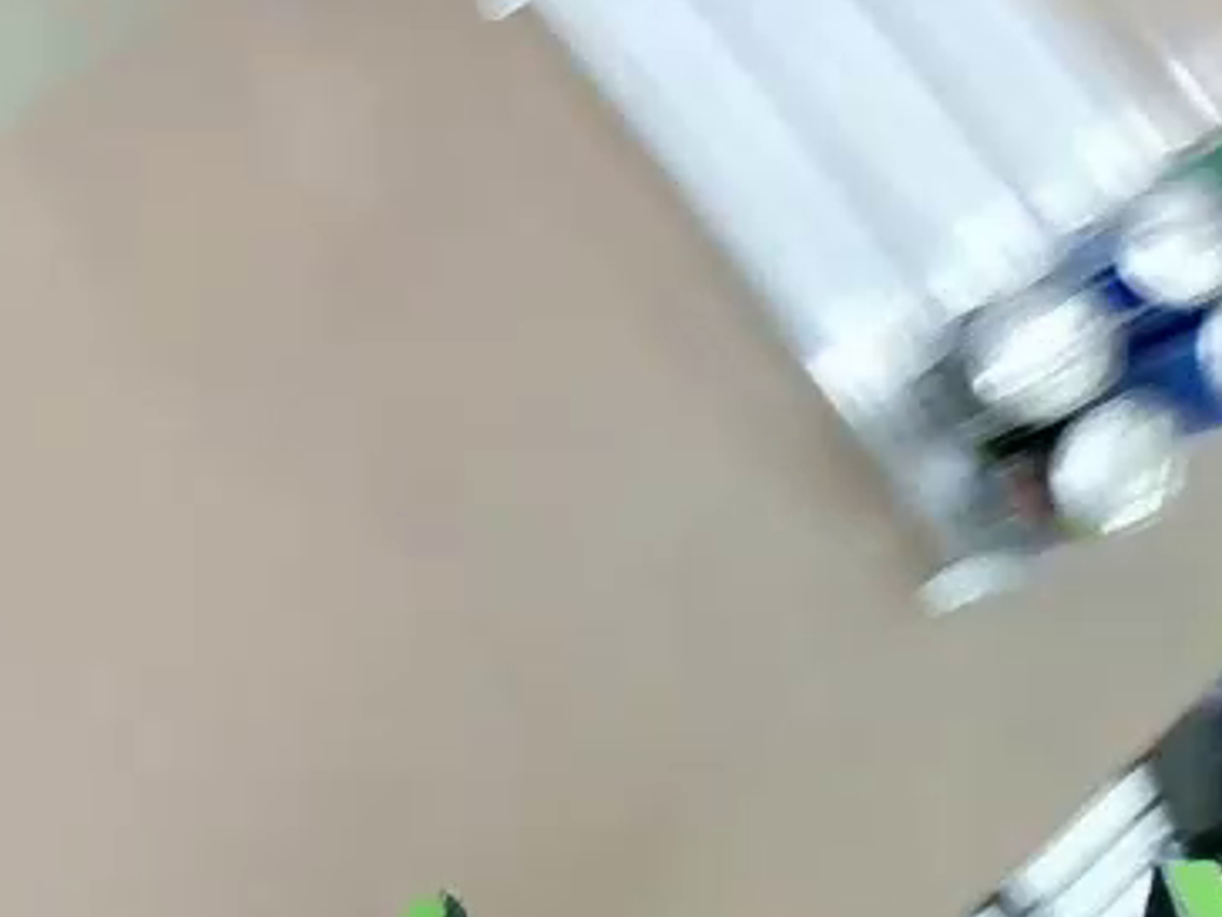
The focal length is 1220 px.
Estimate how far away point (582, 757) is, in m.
0.54
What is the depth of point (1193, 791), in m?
0.75
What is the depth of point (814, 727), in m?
0.56
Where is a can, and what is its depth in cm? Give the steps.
Location: (1116, 471)
Endpoints: (1116, 398), (1116, 532)
Size in the image = 532 - 398 = 134 px
True size ≈ 5.3 cm
Distance from the camera = focal length * true size / size in the image = 1220 * 5.3 / 134 = 48.3 cm
